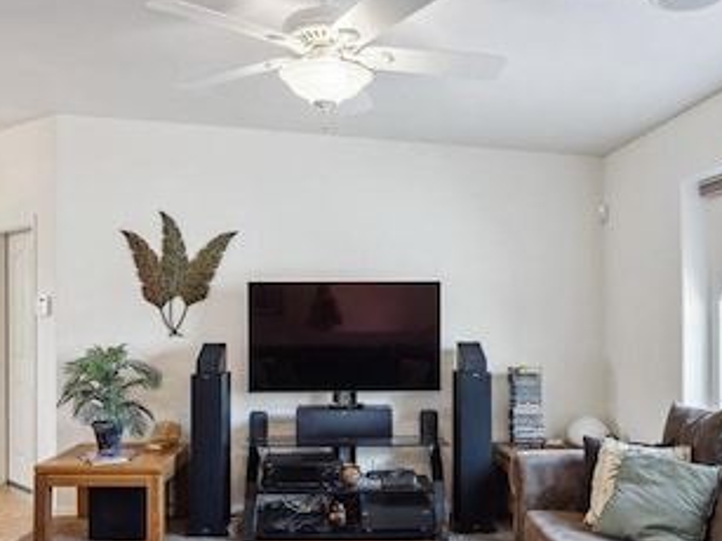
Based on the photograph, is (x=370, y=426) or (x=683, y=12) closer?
(x=683, y=12)

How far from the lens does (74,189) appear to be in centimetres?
494

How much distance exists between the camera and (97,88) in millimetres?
4331

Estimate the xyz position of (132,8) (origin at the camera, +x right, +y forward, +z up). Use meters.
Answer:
(-0.98, 3.15, 1.12)

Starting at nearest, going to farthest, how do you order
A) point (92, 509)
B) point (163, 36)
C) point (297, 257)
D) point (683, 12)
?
1. point (683, 12)
2. point (163, 36)
3. point (92, 509)
4. point (297, 257)

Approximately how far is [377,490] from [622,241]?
231 cm

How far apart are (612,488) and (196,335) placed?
2.94 metres

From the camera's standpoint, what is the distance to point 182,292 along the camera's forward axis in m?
4.88

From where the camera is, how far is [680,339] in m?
4.10

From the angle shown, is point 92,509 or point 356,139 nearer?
point 92,509

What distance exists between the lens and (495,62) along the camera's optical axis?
2628 mm

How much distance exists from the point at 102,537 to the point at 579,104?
371cm

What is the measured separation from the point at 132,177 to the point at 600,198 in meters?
3.29

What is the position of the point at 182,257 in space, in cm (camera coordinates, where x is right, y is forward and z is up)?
(-122, 491, 8)

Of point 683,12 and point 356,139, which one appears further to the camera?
point 356,139

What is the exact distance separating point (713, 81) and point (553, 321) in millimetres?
2053

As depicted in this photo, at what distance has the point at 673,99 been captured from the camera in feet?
12.9

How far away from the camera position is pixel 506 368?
16.7ft

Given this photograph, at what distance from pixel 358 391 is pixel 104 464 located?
5.33 ft

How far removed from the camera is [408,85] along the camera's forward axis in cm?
394

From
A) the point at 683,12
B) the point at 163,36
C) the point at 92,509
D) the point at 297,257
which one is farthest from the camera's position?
the point at 297,257

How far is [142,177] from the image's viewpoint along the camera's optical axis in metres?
4.98

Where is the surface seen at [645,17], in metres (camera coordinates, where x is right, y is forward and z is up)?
(1.12, 2.95, 0.99)
